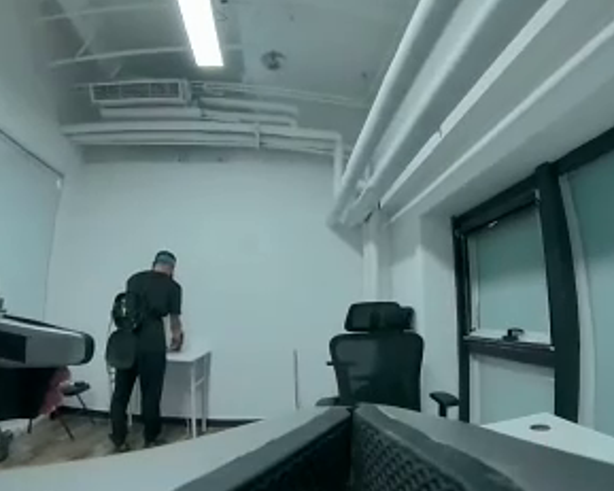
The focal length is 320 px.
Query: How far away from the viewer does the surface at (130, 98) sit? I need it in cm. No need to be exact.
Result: That's 273 centimeters.
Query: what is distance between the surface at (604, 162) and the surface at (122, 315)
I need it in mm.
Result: They're about 3228 millimeters apart.
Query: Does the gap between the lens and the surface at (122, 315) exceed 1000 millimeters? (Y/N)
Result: Y
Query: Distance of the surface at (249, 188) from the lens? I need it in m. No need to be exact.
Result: Roughly 3.45 meters from the viewpoint.
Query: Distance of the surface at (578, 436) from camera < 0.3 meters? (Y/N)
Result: N
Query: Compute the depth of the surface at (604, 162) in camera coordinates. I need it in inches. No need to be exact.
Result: Estimated at 39 inches.
